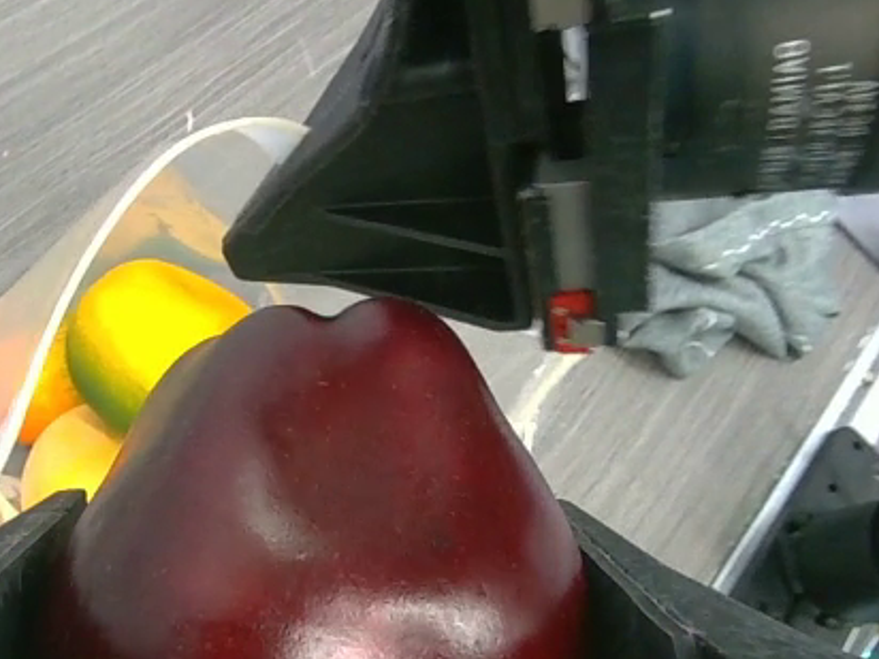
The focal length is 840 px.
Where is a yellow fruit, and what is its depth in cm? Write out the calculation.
Position in the image: (148, 310)
Endpoints: (77, 388), (195, 274)
Size in pixels = √((195 - 77)² + (388 - 274)²) = 164 px
Real size ≈ 6.0 cm
Distance = focal length · real size / size in pixels = 840 · 6.0 / 164 = 30.7 cm
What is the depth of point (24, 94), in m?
0.447
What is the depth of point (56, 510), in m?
0.134
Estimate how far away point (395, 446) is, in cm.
10.0
